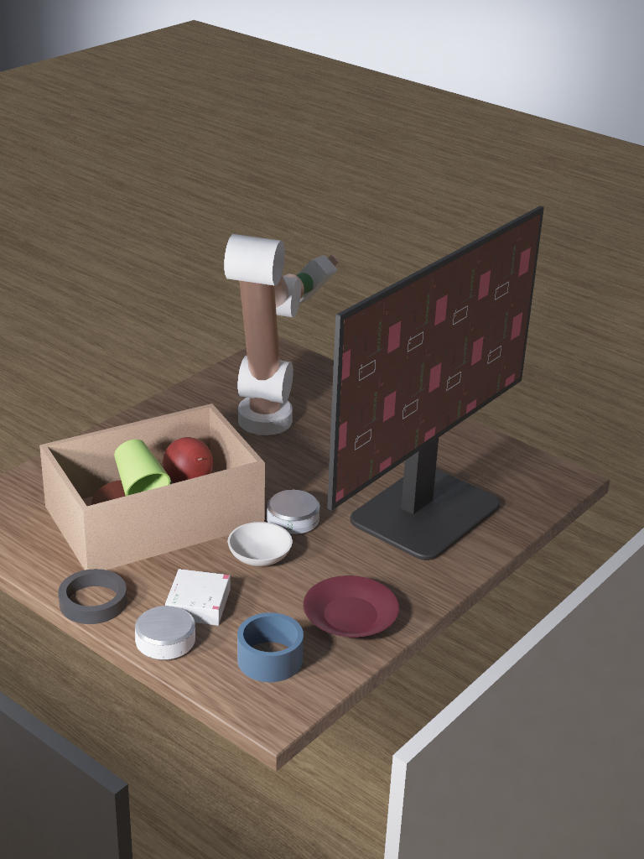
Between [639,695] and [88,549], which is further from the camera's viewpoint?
[639,695]

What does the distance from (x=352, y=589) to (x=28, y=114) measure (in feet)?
16.292

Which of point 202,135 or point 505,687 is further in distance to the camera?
point 202,135

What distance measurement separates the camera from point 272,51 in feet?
24.437

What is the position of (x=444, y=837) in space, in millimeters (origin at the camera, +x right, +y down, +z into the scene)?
(158, 529, 1751)

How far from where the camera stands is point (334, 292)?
4946 mm

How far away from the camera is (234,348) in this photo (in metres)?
4.560

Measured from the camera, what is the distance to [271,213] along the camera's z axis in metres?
5.543

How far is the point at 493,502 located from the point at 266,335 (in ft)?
1.556

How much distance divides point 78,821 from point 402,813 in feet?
1.248

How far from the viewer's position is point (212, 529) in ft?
7.018

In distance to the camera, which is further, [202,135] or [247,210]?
[202,135]

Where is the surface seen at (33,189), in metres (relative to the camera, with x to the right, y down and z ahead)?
(-1.211, -1.010, 5.678)

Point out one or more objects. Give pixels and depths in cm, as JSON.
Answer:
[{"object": "box", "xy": [200, 595], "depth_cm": 198.4}]

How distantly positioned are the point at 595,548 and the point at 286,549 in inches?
69.51

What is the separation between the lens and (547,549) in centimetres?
366.0

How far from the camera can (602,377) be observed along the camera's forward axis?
176.09 inches

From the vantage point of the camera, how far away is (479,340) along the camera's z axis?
2144 millimetres
